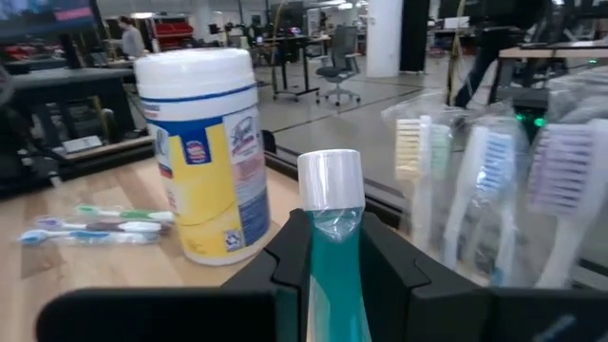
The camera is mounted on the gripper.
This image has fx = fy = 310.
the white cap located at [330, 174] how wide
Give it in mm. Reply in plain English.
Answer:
A gripper closing on the white cap located at [330, 174] needs an opening of about 21 mm.
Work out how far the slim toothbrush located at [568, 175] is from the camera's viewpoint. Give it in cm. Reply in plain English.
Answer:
The camera sees the slim toothbrush located at [568, 175] at a depth of 8.9 cm.
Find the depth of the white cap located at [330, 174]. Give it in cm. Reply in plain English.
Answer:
The camera is separated from the white cap located at [330, 174] by 10.0 cm.
